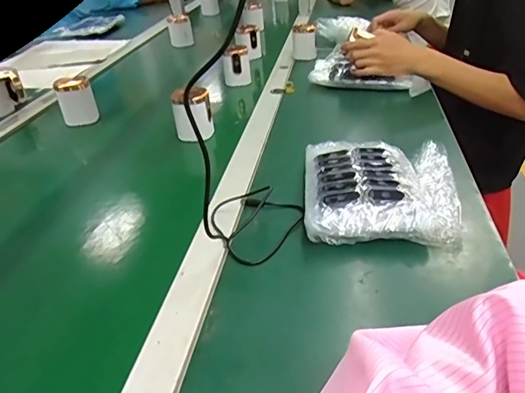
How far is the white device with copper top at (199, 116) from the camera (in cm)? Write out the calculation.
Edges: (182, 88), (191, 142)
True span ~ 8.7 cm
Span in pixels = sqrt((191 - 182)**2 + (142 - 88)**2) = 55 px
Focal length ~ 460 px
Distance = focal length * true span / span in pixels = 460 * 8.7 / 55 = 72.8 cm
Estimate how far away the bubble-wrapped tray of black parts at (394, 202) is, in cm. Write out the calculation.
Edges: (304, 195), (458, 195)
True span ~ 19.0 cm
Span in pixels = 458 - 304 = 154 px
Distance = focal length * true span / span in pixels = 460 * 19.0 / 154 = 56.8 cm
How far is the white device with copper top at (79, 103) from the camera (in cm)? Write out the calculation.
Edges: (68, 76), (84, 125)
True span ~ 9.2 cm
Span in pixels = sqrt((84 - 68)**2 + (125 - 76)**2) = 52 px
Distance = focal length * true span / span in pixels = 460 * 9.2 / 52 = 81.4 cm
